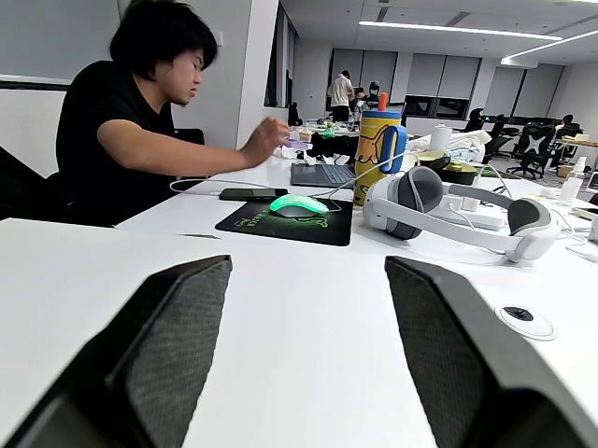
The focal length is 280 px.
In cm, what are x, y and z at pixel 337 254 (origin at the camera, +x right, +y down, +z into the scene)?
(5.1, 1.5, 43.8)

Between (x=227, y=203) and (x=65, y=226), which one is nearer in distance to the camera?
(x=65, y=226)

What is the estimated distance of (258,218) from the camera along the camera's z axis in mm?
559

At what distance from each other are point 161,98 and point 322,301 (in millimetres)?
808

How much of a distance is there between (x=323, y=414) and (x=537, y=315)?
282mm

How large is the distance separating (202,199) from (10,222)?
12.50 inches

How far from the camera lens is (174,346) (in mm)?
64

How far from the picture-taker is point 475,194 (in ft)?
1.881

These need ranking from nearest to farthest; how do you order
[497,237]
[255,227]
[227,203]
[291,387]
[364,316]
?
[291,387]
[364,316]
[497,237]
[255,227]
[227,203]

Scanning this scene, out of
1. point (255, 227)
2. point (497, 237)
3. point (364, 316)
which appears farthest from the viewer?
point (255, 227)

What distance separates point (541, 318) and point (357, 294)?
20.3cm

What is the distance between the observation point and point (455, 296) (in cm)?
6.5

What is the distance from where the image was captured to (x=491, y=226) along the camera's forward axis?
1.912 ft

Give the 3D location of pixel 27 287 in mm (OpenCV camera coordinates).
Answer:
(-298, 46, 301)

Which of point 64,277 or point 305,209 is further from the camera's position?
point 305,209

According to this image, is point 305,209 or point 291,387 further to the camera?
point 305,209

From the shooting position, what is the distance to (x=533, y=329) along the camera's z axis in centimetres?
29.8

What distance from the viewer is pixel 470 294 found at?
6.6 cm

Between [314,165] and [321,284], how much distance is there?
833 millimetres

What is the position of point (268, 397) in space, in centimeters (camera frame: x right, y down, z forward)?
(-2.7, 11.3, 21.1)

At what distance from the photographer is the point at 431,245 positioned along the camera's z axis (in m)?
0.494

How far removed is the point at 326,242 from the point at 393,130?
30.2 cm

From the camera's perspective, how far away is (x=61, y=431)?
0.043m
